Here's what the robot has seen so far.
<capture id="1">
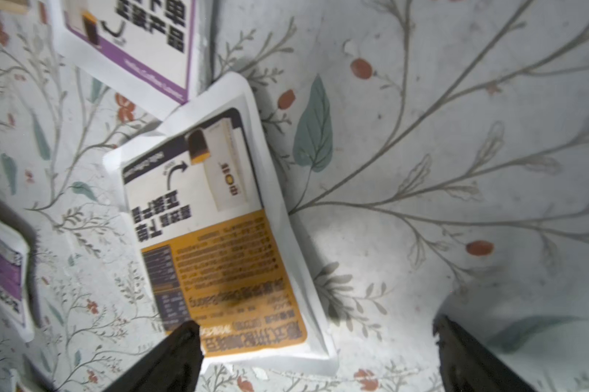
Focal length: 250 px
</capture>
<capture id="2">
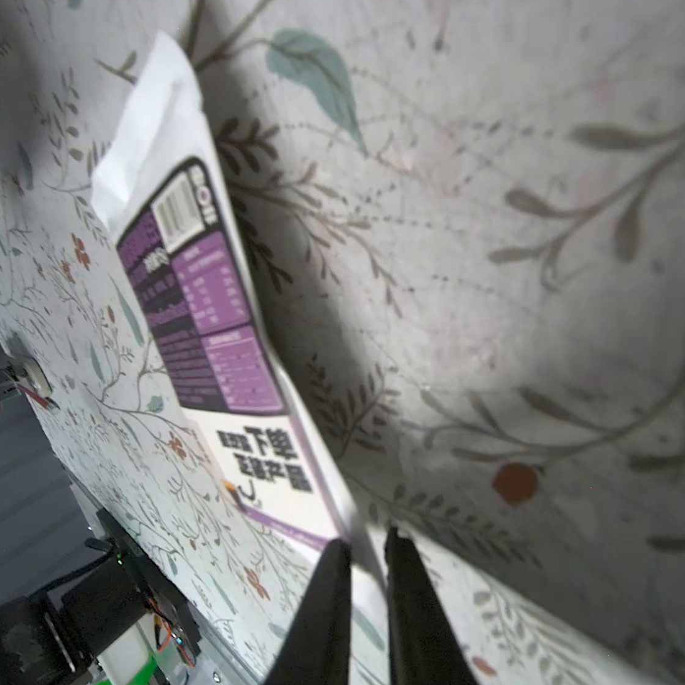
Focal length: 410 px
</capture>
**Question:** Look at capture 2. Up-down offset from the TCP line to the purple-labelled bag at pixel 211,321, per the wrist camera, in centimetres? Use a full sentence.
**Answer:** According to the wrist camera, the purple-labelled bag at pixel 211,321 sits relative to the claw's center line at 3.9 cm up.

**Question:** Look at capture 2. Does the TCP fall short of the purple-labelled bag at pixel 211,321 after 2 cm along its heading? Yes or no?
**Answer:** yes

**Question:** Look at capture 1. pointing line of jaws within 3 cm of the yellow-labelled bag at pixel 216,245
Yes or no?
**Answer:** no

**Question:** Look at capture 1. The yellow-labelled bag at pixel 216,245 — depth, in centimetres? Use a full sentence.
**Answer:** The yellow-labelled bag at pixel 216,245 sits 11.1 cm from the camera.

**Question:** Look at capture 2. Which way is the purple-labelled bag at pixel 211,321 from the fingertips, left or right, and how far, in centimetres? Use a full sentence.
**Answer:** Measured sideways from the fingers, the position of the purple-labelled bag at pixel 211,321 is 4.4 cm left.

